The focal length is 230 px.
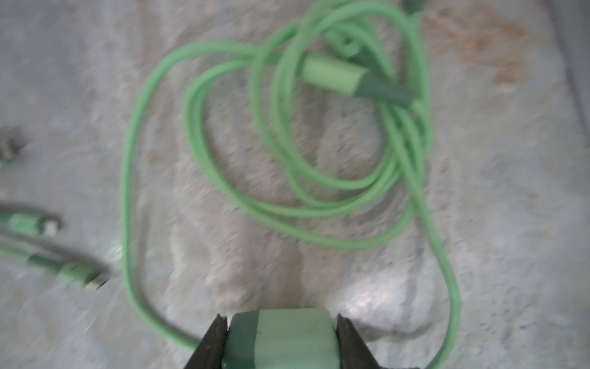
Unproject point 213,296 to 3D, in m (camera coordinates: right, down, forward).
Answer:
(-0.043, 0.055, 0.114)

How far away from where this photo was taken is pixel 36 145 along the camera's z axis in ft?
0.355

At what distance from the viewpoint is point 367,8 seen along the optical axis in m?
0.086

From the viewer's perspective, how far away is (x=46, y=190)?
11.1 cm

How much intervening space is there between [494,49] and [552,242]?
0.081 m

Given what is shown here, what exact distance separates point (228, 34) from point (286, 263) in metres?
0.099

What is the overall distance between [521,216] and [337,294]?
0.086m

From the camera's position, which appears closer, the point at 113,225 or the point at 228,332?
the point at 228,332

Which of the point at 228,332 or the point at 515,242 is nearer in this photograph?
the point at 228,332

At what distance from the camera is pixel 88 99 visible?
10.4 centimetres

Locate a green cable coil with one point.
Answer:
(322, 131)

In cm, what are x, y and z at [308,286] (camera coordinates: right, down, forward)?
(0.6, 4.8, 11.1)

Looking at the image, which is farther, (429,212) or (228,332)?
(429,212)

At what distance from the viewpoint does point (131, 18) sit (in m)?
0.100

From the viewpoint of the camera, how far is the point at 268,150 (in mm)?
104

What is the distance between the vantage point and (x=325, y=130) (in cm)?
10.2

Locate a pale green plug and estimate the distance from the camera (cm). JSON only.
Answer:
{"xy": [280, 349], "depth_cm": 7.8}

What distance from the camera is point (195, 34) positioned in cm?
9.9

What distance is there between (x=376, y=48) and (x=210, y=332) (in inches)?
4.59
